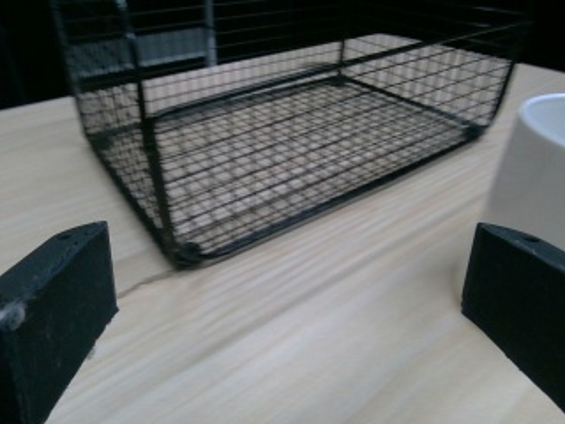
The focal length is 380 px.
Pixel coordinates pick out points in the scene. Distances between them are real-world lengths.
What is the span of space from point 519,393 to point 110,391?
0.177m

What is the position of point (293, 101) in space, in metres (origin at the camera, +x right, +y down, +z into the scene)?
(0.012, -0.125, 0.437)

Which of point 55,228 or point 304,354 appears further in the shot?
point 55,228

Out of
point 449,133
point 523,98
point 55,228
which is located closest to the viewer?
point 55,228

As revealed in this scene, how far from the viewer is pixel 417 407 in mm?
164

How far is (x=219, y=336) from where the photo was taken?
18.6 centimetres

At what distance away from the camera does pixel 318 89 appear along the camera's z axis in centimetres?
47.2

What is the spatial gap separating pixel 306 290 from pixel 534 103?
13.7 centimetres

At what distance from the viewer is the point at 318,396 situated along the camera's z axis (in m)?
0.165

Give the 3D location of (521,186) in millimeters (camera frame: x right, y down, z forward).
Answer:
(94, -10, 157)

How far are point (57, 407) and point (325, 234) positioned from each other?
6.77 inches

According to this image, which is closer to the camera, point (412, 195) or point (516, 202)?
point (516, 202)

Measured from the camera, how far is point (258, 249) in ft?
0.779

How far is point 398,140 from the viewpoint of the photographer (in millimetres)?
360

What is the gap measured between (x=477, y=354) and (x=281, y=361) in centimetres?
9.2

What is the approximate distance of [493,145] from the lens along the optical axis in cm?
36.3

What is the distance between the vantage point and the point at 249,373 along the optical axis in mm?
171
